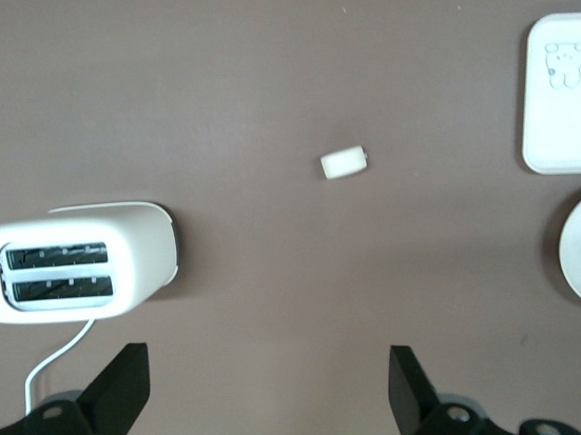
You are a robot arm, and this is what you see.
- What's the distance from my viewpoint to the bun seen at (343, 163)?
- 0.578 meters
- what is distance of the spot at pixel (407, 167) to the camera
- 0.611 meters
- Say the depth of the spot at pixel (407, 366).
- 0.133 meters
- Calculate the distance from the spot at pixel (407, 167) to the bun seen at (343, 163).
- 0.106 meters
